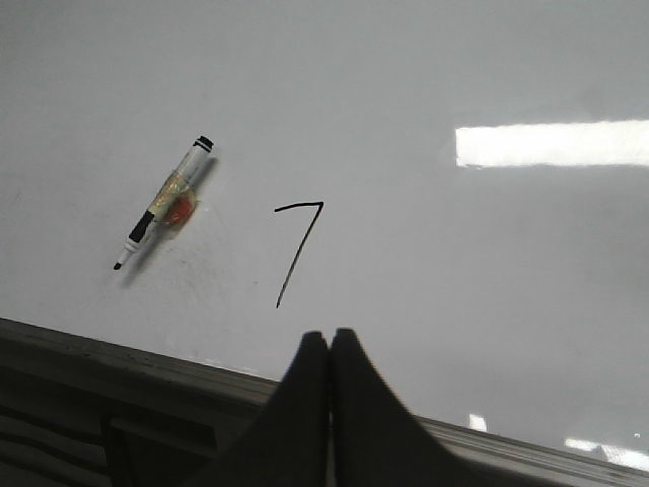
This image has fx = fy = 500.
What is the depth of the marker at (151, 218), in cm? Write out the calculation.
Real size ~ 13.7 cm
Edge pixels: (115, 269), (209, 141)
Apparent size = sqrt((209 - 115)**2 + (269 - 141)**2) = 159 px
Distance = focal length * real size / apparent size = 500 * 13.7 / 159 = 43.1 cm
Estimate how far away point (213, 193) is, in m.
0.445
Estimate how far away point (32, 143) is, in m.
0.569
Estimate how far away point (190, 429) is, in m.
0.475
